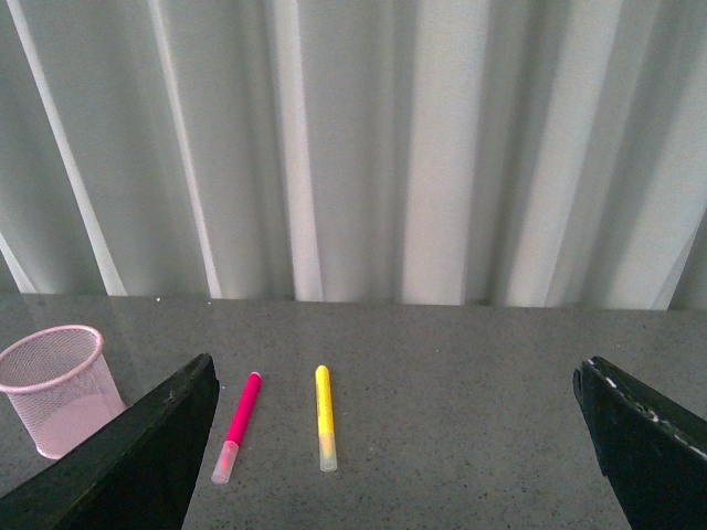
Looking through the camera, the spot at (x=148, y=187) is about 24.8 inches away.
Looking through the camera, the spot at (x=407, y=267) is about 25.8 inches away.
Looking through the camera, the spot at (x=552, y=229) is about 23.1 inches away.
